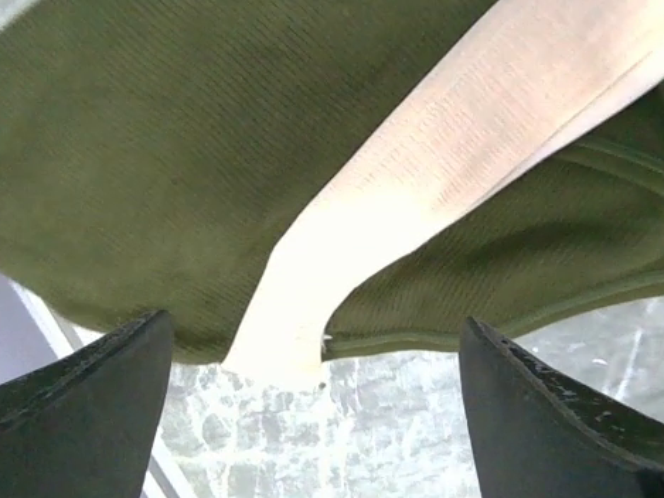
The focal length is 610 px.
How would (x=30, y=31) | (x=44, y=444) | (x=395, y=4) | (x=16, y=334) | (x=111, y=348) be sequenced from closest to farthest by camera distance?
(x=44, y=444)
(x=111, y=348)
(x=395, y=4)
(x=30, y=31)
(x=16, y=334)

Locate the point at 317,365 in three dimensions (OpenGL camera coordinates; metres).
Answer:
(-0.005, -0.041, -0.214)

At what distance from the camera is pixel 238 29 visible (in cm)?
16.9

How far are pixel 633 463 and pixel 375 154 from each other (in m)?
0.124

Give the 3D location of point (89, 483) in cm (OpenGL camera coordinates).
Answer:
(-4.1, -3.9, -10.2)

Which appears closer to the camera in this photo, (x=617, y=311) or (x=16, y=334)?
(x=617, y=311)

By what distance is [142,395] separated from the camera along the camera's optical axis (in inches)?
5.00

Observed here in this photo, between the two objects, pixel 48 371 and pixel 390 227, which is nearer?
pixel 48 371

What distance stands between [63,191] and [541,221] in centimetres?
14.7

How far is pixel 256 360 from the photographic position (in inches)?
8.00

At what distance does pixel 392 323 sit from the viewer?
0.213 m

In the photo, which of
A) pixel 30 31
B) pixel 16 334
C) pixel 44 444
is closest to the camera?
pixel 44 444

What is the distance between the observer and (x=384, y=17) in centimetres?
16.5

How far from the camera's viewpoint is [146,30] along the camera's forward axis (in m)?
0.173

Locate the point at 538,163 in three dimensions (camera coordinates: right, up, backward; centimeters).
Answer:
(6.0, 2.5, -17.8)

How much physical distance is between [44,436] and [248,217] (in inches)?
4.25

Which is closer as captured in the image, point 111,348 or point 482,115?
point 111,348

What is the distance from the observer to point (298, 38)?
169 millimetres

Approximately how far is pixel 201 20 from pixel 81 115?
46 millimetres

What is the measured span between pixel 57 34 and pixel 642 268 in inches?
7.47

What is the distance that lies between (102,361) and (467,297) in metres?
0.124

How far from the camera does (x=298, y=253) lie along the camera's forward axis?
19.2 cm

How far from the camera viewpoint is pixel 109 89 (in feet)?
0.584
